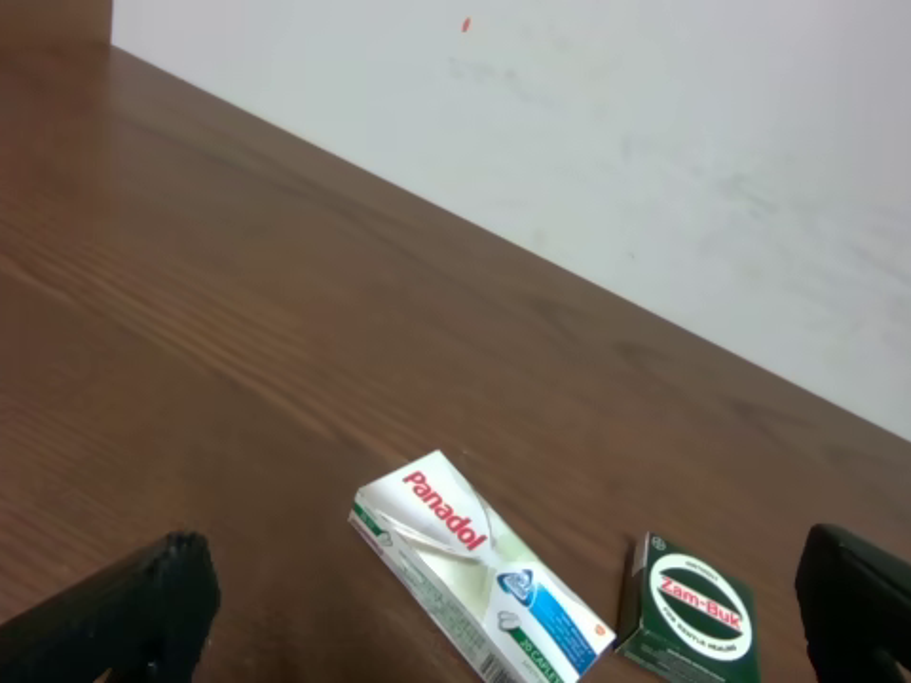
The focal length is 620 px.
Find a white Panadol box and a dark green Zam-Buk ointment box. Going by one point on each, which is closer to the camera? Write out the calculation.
White Panadol box: pixel (532, 636), depth ≈ 24.5 cm
Dark green Zam-Buk ointment box: pixel (687, 636), depth ≈ 28.1 cm
Compare the depths: 24.5 < 28.1
Closer: white Panadol box
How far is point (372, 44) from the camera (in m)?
0.58
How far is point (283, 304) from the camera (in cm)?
40.6
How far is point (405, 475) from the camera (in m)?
0.29
